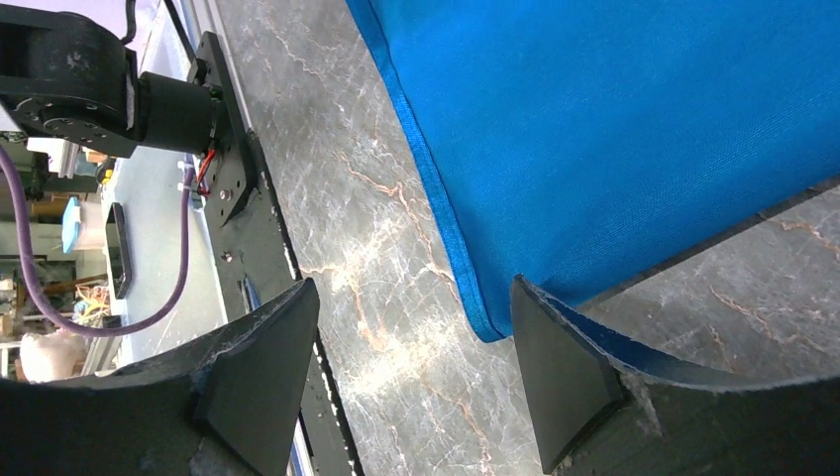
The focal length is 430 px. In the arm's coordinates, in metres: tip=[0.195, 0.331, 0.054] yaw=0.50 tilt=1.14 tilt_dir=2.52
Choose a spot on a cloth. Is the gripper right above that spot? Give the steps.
Cloth: pixel (616, 121)
Going straight down, the gripper lands at: (480, 284)
Gap right in the picture ≈ 0.056 m
Gap up in the picture ≈ 0.056 m
Picture right, in the arm's axes = (cos(yaw), sin(yaw)) = (cos(0.50), sin(0.50)) = (0.878, 0.479)
Picture up, in the arm's axes = (-sin(yaw), cos(yaw)) = (-0.479, 0.878)
Move = gap right × picture right + gap up × picture up = 0.056 × (0.878, 0.479) + 0.056 × (-0.479, 0.878) = (0.022, 0.076) m
New position = tip + move = (0.195, 0.331) + (0.022, 0.076) = (0.217, 0.407) m
Distance to move = √(0.022² + 0.076²) = 0.079 m
Lined up (within 0.02 m)? 0.079 ≥ 0.02, so no
